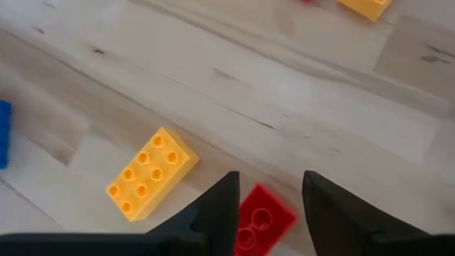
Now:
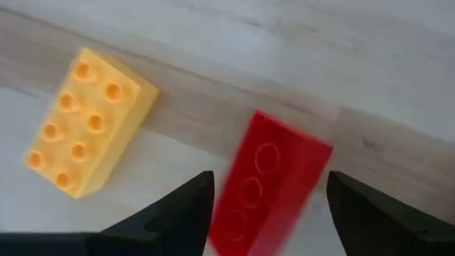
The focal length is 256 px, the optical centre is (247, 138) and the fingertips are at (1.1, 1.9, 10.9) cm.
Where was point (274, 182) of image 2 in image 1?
[263, 236]
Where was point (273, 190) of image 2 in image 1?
[261, 241]
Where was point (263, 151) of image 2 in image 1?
[257, 213]
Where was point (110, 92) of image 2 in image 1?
[170, 157]
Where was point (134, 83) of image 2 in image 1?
[185, 154]
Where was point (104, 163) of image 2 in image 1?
[154, 201]
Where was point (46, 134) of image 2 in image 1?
[125, 175]
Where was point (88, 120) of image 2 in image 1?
[153, 171]
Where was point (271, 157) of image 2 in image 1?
[264, 218]
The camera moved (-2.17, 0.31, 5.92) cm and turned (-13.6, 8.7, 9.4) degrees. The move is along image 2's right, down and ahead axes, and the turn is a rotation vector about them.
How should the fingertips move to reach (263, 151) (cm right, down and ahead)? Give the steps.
Same point in image 1: (257, 213)
Lens distortion: small
With the camera's turn undone = (257, 213) rotated by (13.6, -8.7, -9.4) degrees = (225, 151)
Shift in x = 225 − 263 = -38 px
Pixels from centre = 225 − 247 = -22 px
Depth = (focal length × move right − pixels from centre × move ahead) ÷ shift = (256 × (-2.17) − (-22) × 5.92) ÷ (-38) = (-555.52 − (-130.24)) ÷ (-38) = -425.28 ÷ (-38) = 11.2 cm
Right of the camera = (x − centre x) × depth ÷ focal length = (263 − 247) × 11.2 ÷ 256 = 0.7 cm
Down from the camera = (y − centre y) × depth ÷ focal length = (151 − 138) × 11.2 ÷ 256 = 0.6 cm
From the fingertips = (right, down, depth) − fingertips = (0.7, 0.6, 11.2) − (1.1, 1.9, 10.9) = (-0.4, -1.3, 0.3) cm
Would the fingertips close on that exact spot? maybe
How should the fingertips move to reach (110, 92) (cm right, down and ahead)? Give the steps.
Same point in image 1: (170, 157)
Lens distortion: small
With the camera's turn undone = (170, 157) rotated by (13.6, -8.7, -9.4) degrees = (124, 112)
Shift in y = 112 − 92 = 20 px
Pixels from centre = 112 − 138 = -26 px
Depth = (focal length × move down − pixels from centre × move ahead) ÷ shift = (256 × 0.31 − (-26) × 5.92) ÷ 20 = (79.36 − (-153.92)) ÷ 20 = 233.28 ÷ 20 = 11.7 cm
Right of the camera = (x − centre x) × depth ÷ focal length = (110 − 247) × 11.7 ÷ 256 = -6.3 cm
Down from the camera = (y − centre y) × depth ÷ focal length = (92 − 138) × 11.7 ÷ 256 = -2.1 cm
From the fingertips = (right, down, depth) − fingertips = (-6.3, -2.1, 11.7) − (1.1, 1.9, 10.9) = (-7.4, -4.0, 0.8) cm
Would the fingertips close on that exact spot? no
